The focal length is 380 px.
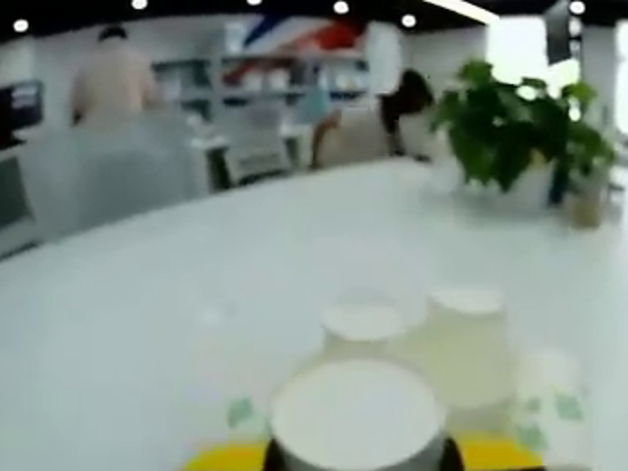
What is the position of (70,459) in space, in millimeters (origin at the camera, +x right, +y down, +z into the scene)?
(-190, 159, 207)

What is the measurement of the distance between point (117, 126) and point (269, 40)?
4.96 m

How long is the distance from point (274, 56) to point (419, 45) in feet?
8.89

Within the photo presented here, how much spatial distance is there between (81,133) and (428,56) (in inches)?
254.30

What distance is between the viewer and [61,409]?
25.7 centimetres

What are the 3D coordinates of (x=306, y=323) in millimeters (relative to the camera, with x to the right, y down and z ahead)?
(-8, 87, 374)

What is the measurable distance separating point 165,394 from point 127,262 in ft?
1.16

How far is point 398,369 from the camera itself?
0.363 feet

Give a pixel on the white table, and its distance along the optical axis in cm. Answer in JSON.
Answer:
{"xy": [101, 355], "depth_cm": 33.5}

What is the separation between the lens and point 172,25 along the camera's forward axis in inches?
168.26

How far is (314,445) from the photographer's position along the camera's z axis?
8.8cm

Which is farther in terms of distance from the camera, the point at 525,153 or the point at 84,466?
the point at 525,153

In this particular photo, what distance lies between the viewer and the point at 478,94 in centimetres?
58.8

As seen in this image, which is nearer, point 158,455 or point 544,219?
point 158,455

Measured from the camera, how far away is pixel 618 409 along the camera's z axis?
20.4cm

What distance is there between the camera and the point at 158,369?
0.31 metres

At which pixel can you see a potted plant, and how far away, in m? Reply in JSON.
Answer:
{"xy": [521, 120], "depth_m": 0.550}

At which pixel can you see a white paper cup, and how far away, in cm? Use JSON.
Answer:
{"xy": [360, 462], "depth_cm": 8.0}

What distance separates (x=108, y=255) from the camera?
620 mm

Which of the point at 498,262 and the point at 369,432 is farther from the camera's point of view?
the point at 498,262
